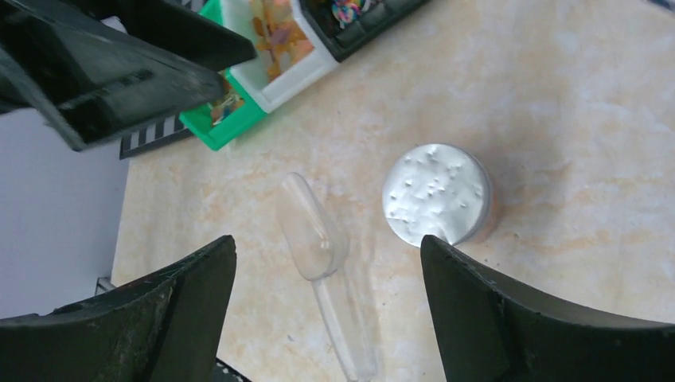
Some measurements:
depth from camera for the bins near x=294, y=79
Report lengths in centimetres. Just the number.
41.5
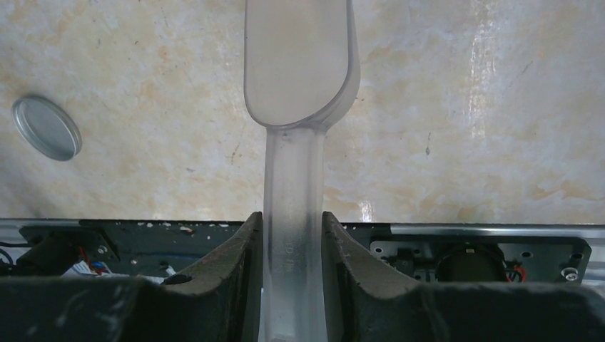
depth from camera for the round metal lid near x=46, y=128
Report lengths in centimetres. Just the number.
38.8
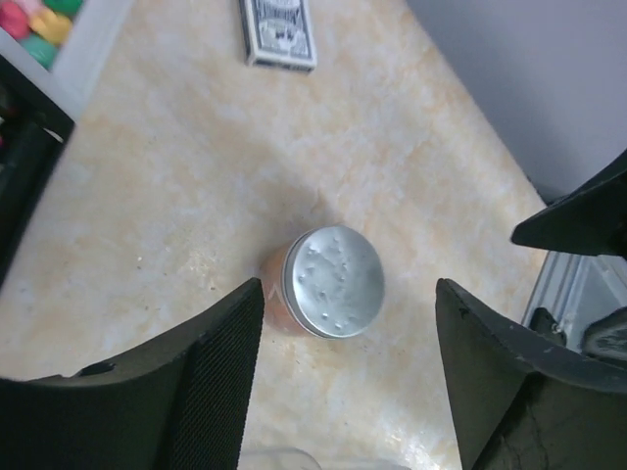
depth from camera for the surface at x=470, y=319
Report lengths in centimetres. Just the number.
10.4
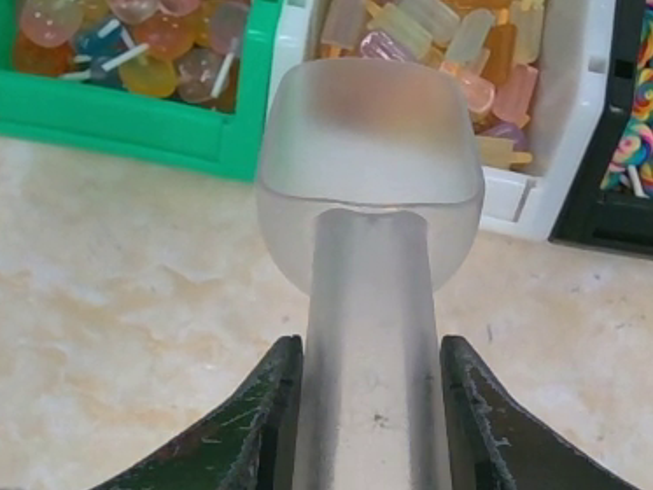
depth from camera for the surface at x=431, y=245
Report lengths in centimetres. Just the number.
16.5
